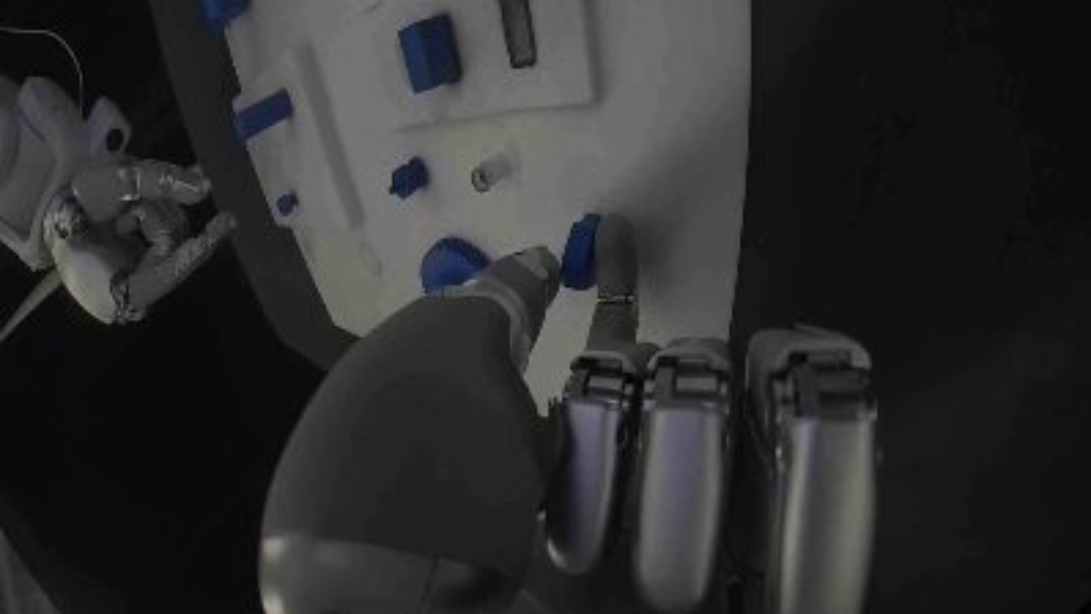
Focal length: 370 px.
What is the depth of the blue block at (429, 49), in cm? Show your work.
Physical size ≈ 2.0 cm
Edges: (422, 22), (439, 83)
Size in the image = sqrt((439 - 422)^2 + (83 - 22)^2) = 63 px
Distance = focal length * physical size / size in the image = 370 * 2.0 / 63 = 11.7 cm
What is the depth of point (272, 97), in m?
0.190
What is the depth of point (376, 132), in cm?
19.2
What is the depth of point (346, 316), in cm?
34.7
